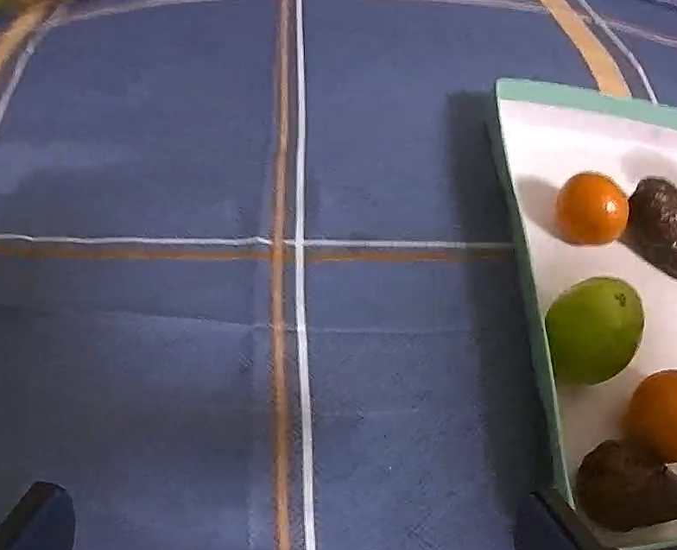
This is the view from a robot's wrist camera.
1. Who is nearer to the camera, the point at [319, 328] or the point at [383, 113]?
the point at [319, 328]
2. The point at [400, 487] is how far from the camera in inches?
Somewhere near 7.3 in.
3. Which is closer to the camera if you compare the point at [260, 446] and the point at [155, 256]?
The point at [260, 446], it seems.
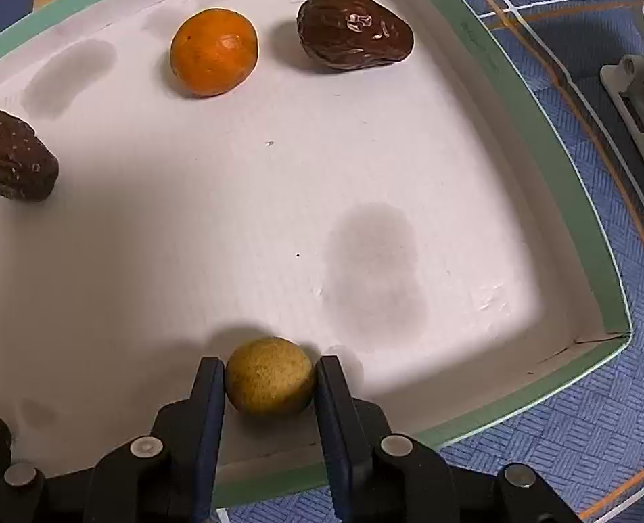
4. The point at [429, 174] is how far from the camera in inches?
Somewhere near 5.7 in.
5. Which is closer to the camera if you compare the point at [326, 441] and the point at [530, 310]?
The point at [326, 441], it seems.
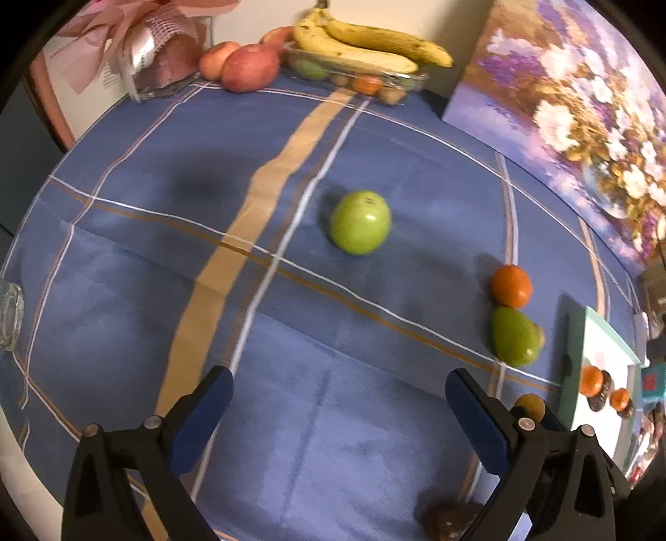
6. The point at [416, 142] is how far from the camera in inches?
Somewhere near 9.3 in.
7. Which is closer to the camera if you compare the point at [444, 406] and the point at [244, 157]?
The point at [444, 406], it seems.
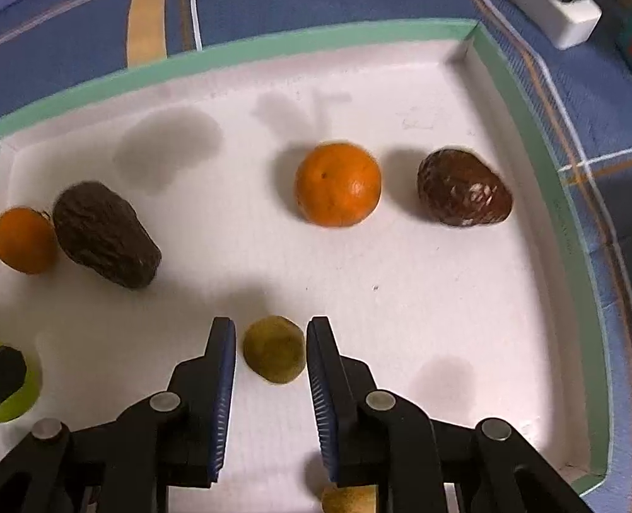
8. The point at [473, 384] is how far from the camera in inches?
Somewhere near 5.9 in.
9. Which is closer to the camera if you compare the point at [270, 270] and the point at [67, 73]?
The point at [270, 270], it seems.
